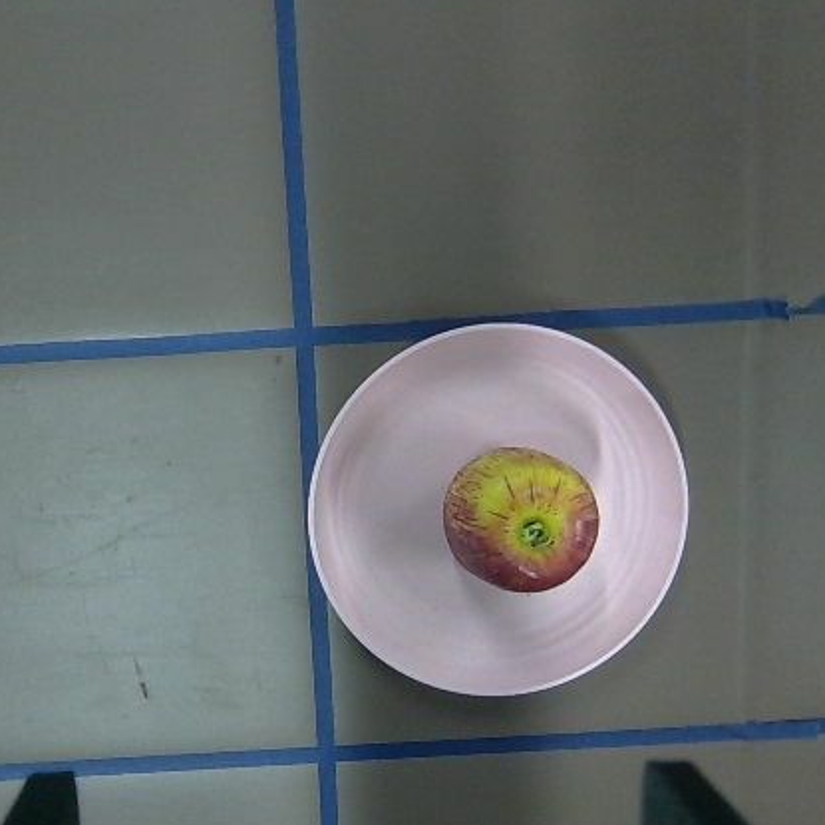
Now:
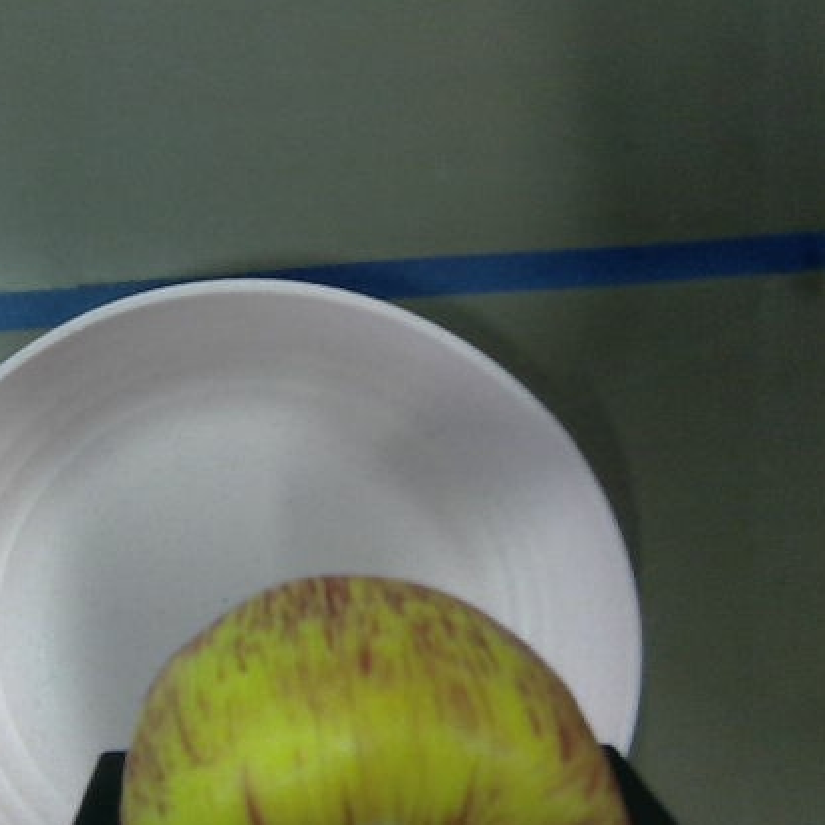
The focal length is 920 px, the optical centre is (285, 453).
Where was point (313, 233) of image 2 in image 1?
[524, 297]
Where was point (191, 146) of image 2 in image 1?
[467, 254]
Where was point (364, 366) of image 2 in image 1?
[552, 362]
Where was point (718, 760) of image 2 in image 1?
[723, 569]
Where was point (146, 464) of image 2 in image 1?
[438, 410]
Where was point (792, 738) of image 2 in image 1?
[761, 558]
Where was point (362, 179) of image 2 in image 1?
[550, 271]
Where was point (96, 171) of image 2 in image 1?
[420, 266]
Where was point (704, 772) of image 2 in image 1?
[715, 575]
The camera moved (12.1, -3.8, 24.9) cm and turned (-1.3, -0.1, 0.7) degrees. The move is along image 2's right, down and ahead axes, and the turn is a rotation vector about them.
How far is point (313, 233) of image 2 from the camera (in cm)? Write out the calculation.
Match in image 1: (524, 297)
Lens distortion: small
With the camera's turn undone = (524, 297) rotated by (1.3, 0.1, -0.7) degrees = (525, 272)
Disparity in x = 525 - 313 = 212 px
Pixels from centre = 525 - 285 = 240 px
Depth = (focal length * move right - pixels from centre * move ahead) / disparity = (920 * 12.1 - 240 * 24.9) / 212 = (11132 - 5976) / 212 = 5156 / 212 = 24.3 cm
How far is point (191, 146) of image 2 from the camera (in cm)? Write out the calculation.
Match in image 1: (467, 254)
Lens distortion: small
With the camera's turn undone = (467, 254) rotated by (1.3, 0.1, -0.7) degrees = (467, 230)
Disparity in x = 467 - 191 = 276 px
Pixels from centre = 467 - 285 = 182 px
Depth = (focal length * move right - pixels from centre * move ahead) / disparity = (920 * 12.1 - 182 * 24.9) / 276 = (11132 - 4531.8) / 276 = 6600.2 / 276 = 23.9 cm
